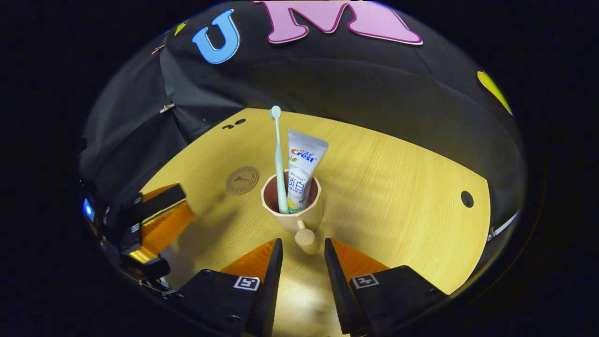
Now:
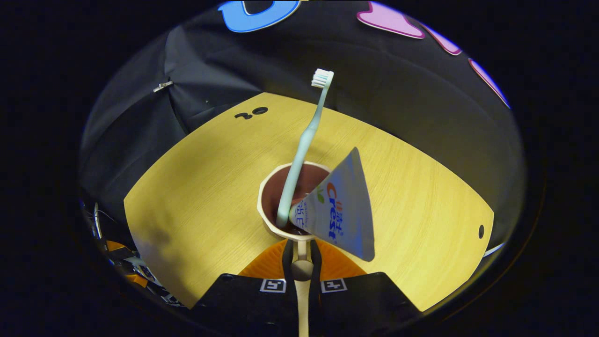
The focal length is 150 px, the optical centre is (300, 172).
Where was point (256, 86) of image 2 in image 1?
[240, 104]
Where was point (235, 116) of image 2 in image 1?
[222, 127]
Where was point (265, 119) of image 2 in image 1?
[246, 128]
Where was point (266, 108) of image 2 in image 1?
[244, 119]
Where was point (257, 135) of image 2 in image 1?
[235, 139]
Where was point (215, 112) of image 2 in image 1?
[210, 127]
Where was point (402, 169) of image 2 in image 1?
[342, 146]
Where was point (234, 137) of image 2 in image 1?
[220, 142]
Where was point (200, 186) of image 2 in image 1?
[193, 173]
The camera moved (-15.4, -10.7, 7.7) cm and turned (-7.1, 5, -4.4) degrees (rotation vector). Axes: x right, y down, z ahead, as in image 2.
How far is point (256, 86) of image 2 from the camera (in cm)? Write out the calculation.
Same point in image 1: (240, 104)
Lens distortion: too large to triangulate
Depth ≈ 50.1 cm
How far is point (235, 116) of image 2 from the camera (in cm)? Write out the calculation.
Same point in image 1: (222, 127)
Lens distortion: too large to triangulate
Depth ≈ 46.3 cm
